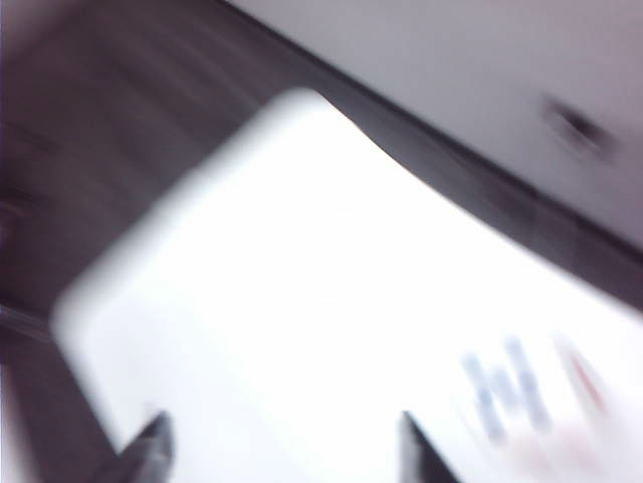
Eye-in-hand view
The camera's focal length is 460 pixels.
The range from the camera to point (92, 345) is 0.637 m.
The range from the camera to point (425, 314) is 0.474 m.
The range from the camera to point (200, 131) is 1.554 m.
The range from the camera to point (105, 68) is 2.028 m.
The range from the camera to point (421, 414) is 0.428 m.
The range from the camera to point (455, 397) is 0.425 m.
